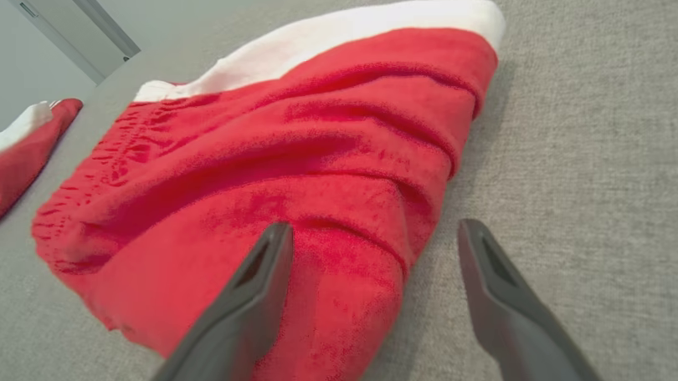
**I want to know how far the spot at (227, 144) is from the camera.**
0.127 m

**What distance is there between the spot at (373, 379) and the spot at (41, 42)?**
1.015 m

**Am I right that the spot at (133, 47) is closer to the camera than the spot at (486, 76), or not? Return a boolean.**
False

